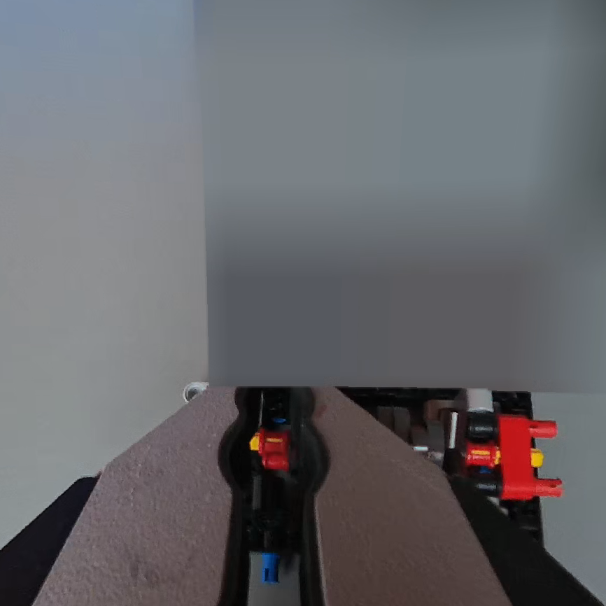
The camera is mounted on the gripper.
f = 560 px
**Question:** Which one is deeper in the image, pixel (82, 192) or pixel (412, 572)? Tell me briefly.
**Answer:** My answer is pixel (82, 192).

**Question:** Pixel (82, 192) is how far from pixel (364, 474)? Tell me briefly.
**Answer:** I get 16.7 centimeters.

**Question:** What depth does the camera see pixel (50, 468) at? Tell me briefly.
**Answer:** About 16.4 centimeters from the camera.

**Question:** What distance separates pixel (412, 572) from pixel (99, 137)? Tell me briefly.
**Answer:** That's roughly 20.6 centimeters.

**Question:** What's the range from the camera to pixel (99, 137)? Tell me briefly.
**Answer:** Around 22.8 centimeters.

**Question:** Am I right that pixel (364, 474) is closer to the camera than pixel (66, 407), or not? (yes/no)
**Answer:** yes

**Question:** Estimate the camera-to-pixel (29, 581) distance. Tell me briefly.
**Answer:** Roughly 6.9 centimeters.

